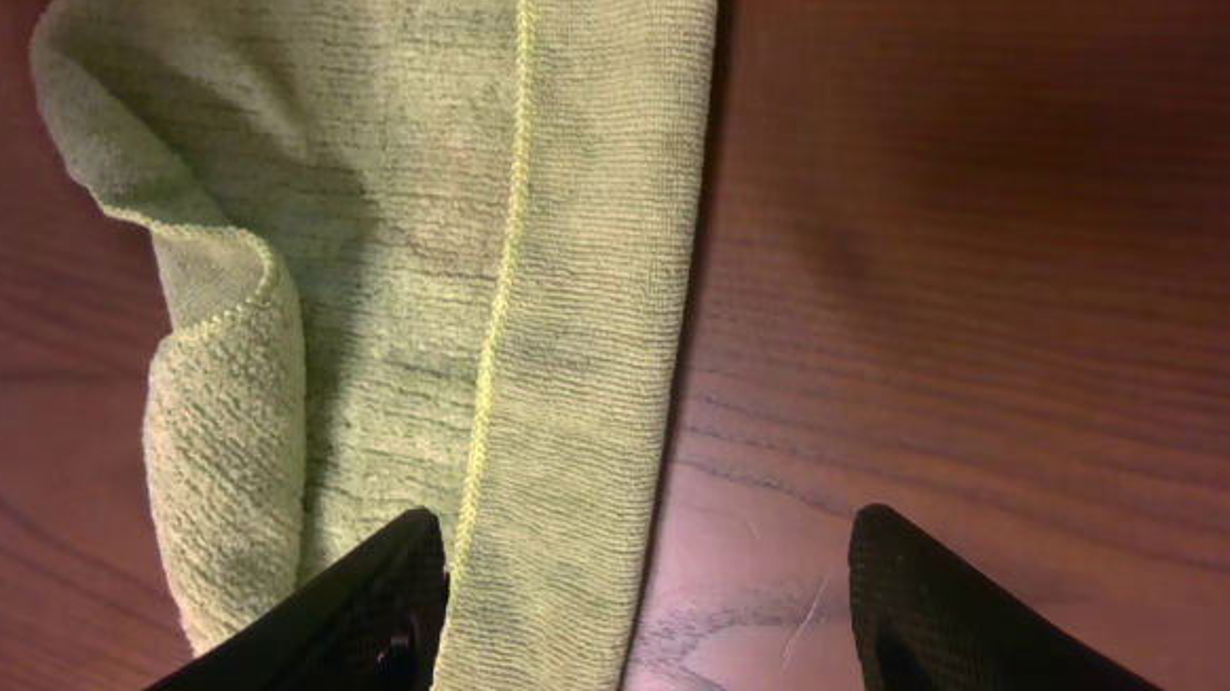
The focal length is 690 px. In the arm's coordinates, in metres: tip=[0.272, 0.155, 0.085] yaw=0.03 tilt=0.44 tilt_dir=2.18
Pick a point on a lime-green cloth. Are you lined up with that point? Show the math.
Lime-green cloth: pixel (383, 110)
Where the gripper would land: (728, 414)
Gap right in the picture ≈ -0.104 m
Gap up in the picture ≈ 0.086 m
Picture right, in the arm's axes = (cos(yaw), sin(yaw)) = (cos(0.03), sin(0.03)) = (1.000, 0.030)
Picture up, in the arm's axes = (-sin(yaw), cos(yaw)) = (-0.030, 1.000)
Move = gap right * picture right + gap up * picture up = -0.104 * (1.000, 0.030) + 0.086 * (-0.030, 1.000) = (-0.107, 0.083) m
Goal = tip + move = (0.272, 0.155) + (-0.107, 0.083) = (0.165, 0.238) m
Distance to move = sqrt((-0.107)^2 + 0.083^2) = 0.135 m
Lined up (within 0.02 m)? 0.135 >= 0.02, so no
